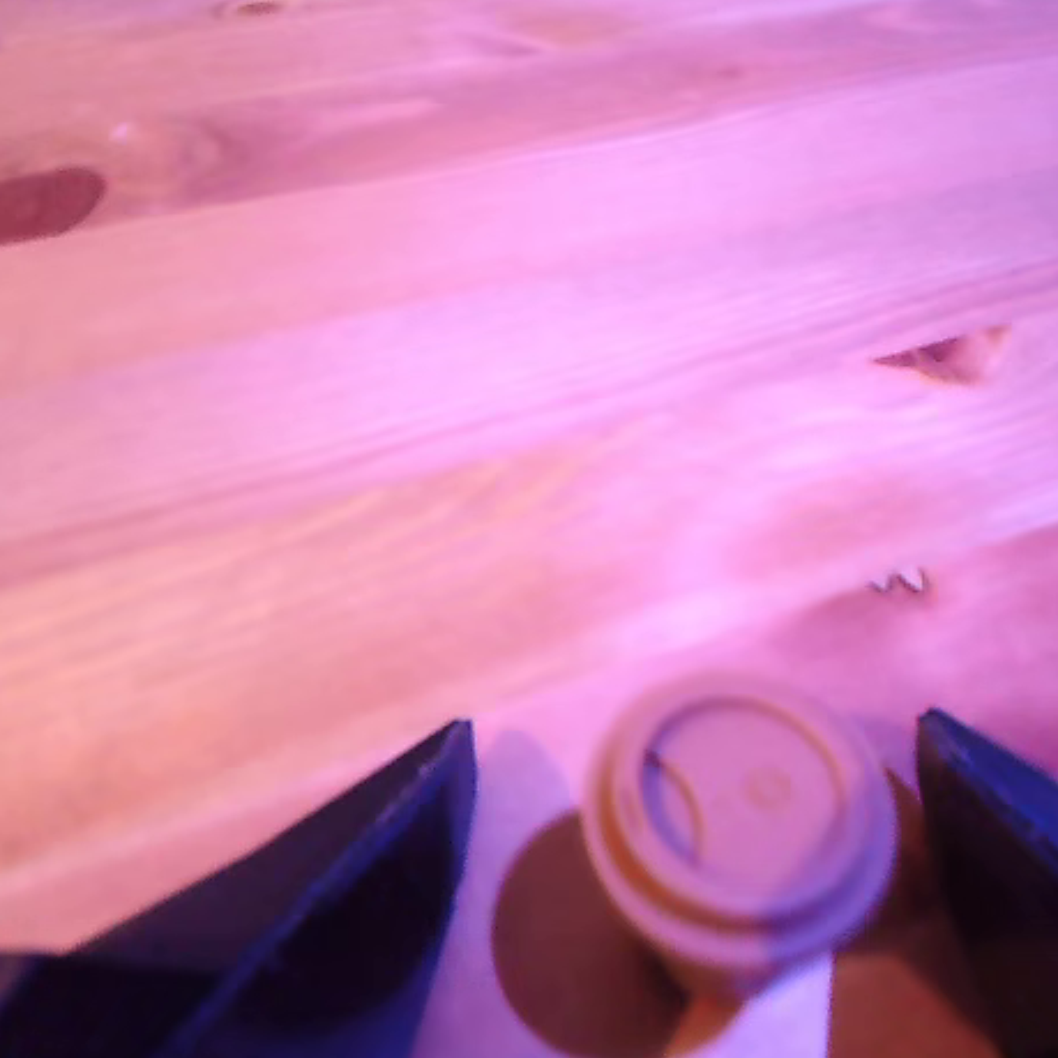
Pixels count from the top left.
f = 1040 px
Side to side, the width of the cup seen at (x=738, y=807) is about 3 cm.
